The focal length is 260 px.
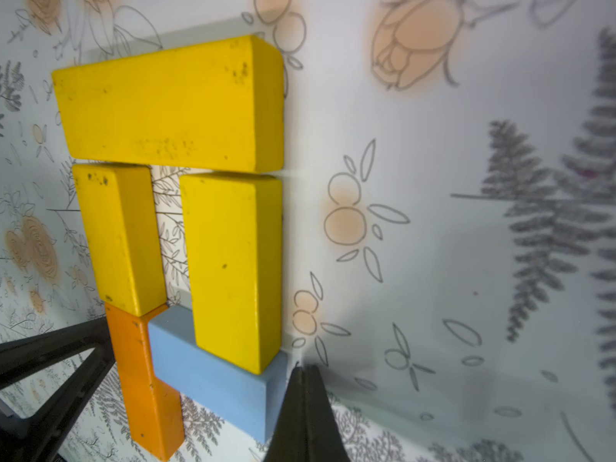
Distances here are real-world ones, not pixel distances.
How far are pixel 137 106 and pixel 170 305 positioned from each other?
0.083 meters

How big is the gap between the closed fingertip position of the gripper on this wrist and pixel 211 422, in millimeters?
76

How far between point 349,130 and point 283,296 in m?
0.056

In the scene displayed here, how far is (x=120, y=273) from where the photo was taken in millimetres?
107

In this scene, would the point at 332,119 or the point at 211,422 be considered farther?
the point at 211,422

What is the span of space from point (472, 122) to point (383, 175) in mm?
22

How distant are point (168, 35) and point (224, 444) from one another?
17.4 centimetres

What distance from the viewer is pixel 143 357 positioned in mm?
116

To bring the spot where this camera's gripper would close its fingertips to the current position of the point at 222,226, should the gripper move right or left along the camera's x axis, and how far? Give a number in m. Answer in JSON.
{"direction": "left", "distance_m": 0.024}

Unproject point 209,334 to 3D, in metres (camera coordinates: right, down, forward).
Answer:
(-0.035, 0.035, 0.092)

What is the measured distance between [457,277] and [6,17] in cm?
22.3

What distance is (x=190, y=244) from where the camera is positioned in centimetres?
8.5

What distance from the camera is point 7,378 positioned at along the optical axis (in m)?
0.103

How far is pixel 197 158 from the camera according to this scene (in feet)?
0.246

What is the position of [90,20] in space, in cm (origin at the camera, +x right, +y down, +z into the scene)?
(-8.7, -7.8, 10.1)

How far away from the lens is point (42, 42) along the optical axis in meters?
0.117

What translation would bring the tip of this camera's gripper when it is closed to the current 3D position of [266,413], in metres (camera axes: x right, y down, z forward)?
(-0.013, 0.008, -0.005)

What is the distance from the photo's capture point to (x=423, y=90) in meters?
0.062

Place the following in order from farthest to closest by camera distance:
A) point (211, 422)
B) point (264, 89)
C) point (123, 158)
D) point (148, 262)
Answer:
point (211, 422) > point (148, 262) > point (123, 158) > point (264, 89)

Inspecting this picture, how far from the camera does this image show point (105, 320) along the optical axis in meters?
0.131

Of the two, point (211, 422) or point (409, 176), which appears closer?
point (409, 176)

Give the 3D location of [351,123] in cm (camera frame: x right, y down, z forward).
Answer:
(1.1, -2.7, 7.0)

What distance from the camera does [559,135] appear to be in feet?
0.179

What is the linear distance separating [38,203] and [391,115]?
210 millimetres

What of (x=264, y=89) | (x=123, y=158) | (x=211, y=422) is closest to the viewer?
(x=264, y=89)

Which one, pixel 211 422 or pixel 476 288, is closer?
pixel 476 288

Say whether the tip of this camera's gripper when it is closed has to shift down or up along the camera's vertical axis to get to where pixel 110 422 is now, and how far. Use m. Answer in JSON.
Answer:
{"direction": "down", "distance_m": 0.088}
